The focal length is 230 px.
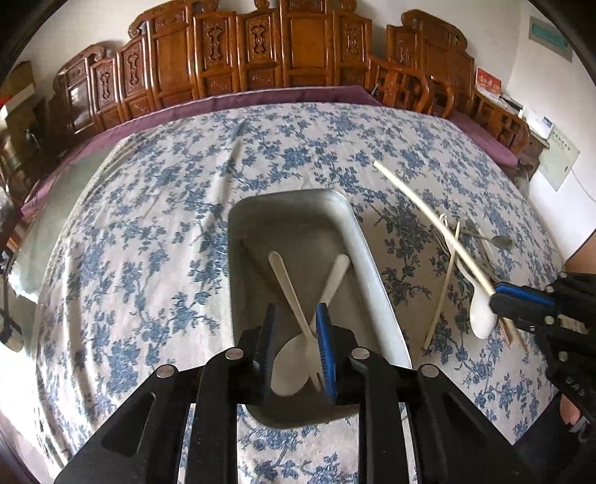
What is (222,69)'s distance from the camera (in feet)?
2.726

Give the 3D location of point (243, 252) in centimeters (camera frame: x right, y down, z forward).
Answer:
(-5.9, -0.1, 24.6)

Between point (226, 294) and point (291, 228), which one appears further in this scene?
point (291, 228)

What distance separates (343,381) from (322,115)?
550 millimetres

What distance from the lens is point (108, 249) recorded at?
9.93 inches

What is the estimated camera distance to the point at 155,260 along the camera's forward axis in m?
0.245

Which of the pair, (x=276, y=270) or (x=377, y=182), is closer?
(x=276, y=270)

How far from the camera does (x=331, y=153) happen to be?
0.371 m

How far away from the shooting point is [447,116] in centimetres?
62.5

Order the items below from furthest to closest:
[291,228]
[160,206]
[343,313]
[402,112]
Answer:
[402,112] > [160,206] > [291,228] > [343,313]

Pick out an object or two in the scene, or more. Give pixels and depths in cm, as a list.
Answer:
- blue-flowered tablecloth [149, 231]: 27.0 cm
- white plastic spoon [289, 367]: 16.8 cm

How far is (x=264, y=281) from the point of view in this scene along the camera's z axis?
23.3 cm

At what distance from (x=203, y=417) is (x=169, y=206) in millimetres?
319

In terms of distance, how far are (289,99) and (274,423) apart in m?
1.020

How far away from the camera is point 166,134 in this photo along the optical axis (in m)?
0.438

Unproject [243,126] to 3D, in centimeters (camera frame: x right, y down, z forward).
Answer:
(-11.7, -27.3, 43.1)

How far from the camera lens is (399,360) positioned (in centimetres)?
15.1

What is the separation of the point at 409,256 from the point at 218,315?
22.5 cm
